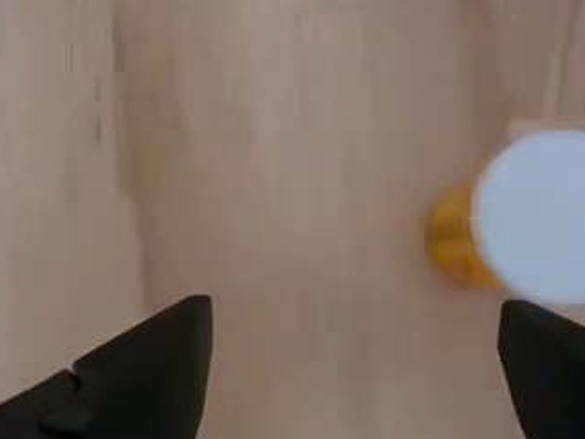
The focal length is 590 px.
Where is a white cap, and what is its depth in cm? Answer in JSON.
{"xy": [564, 226], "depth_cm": 14.8}
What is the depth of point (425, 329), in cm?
21.1
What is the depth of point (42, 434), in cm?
6.0
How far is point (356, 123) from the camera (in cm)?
21.8
